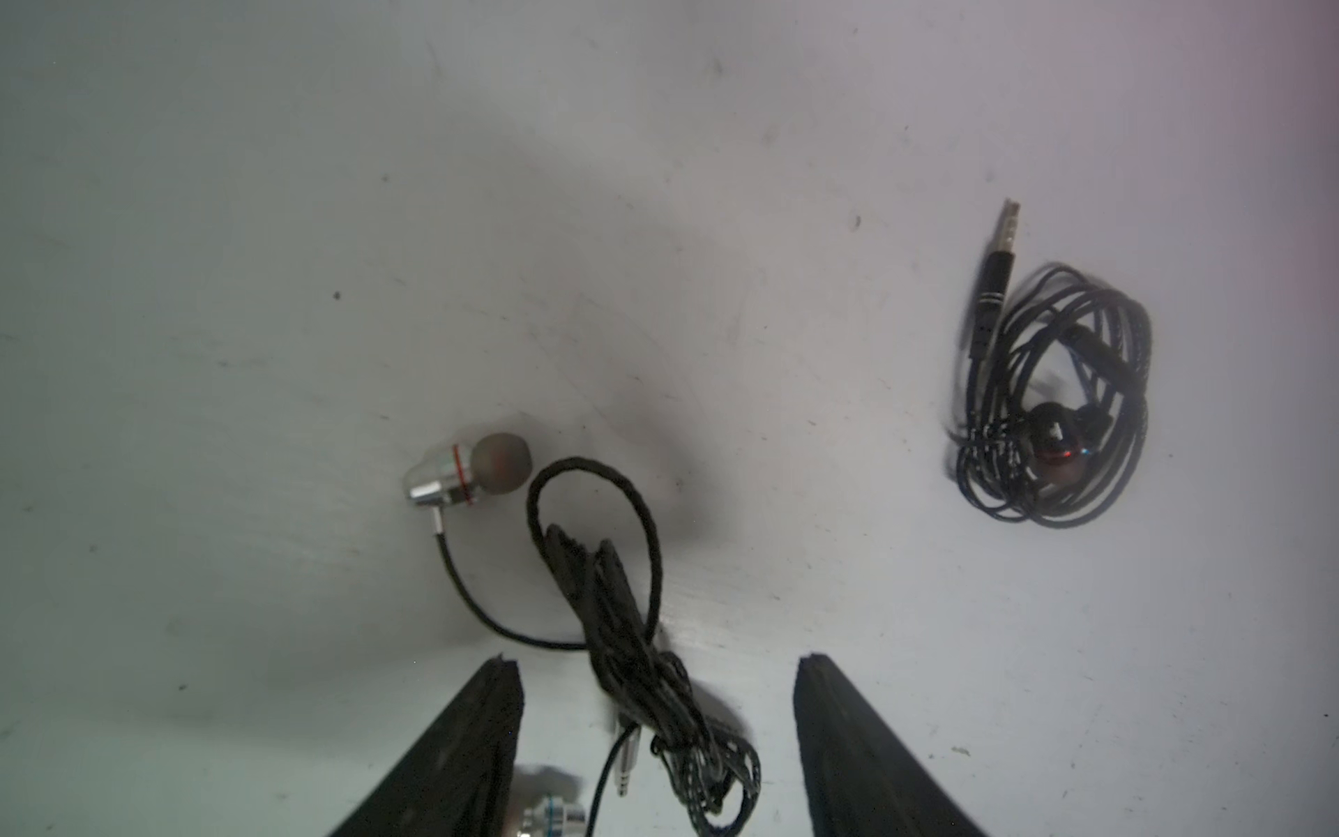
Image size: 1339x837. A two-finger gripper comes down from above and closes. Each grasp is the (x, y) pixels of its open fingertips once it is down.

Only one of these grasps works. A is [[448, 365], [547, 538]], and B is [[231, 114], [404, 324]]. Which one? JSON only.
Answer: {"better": "A", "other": "misses"}

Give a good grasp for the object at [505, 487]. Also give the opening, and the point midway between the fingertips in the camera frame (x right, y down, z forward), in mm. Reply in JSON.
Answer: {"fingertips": [[467, 378], [527, 536]], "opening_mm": 35, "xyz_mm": [-35, 9, 100]}

